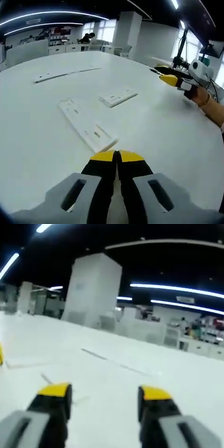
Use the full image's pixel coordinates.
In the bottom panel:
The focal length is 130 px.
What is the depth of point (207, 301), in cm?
356.2
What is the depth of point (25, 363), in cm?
24.2
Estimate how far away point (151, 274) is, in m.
3.927
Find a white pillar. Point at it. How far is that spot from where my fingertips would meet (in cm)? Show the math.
Where the fingertips would meet: at (112, 376), depth ≈ 12.8 cm
White pillar: at (93, 288), depth ≈ 304.5 cm
Forward = object depth − fingertip depth = 304.5 − 12.8 = 291.7 cm
Right of the fingertips ≈ -22.1 cm
Down from the fingertips ≈ -91.2 cm
Straight-line distance = √(forward² + right² + down²) = √(291.7² + (-22.1)² + (-91.2)²) = 306.4 cm
